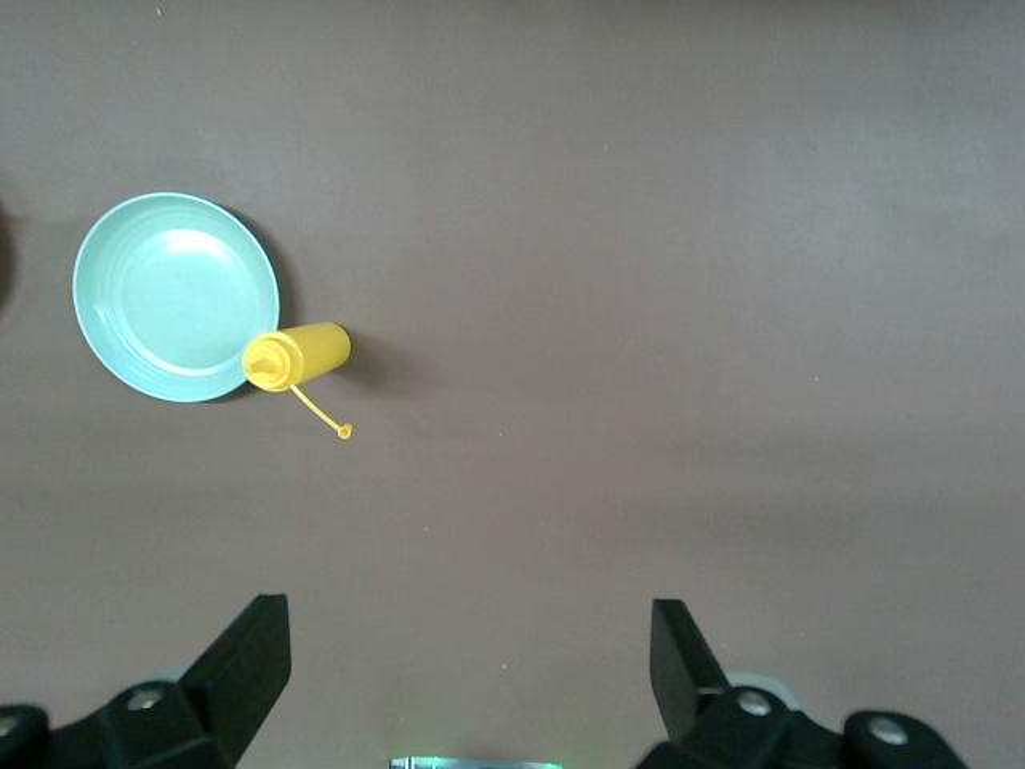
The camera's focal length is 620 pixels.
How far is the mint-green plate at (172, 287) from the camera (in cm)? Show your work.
Physical span ≈ 19.8 cm
Opposite edges: (122, 379), (224, 210)
Span in pixels = sqrt((224 - 122)^2 + (379 - 210)^2) = 197 px
Depth = focal length * physical span / span in pixels = 620 * 19.8 / 197 = 62.3 cm
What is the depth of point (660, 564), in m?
0.652
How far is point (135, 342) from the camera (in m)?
0.615
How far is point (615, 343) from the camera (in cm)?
61.4
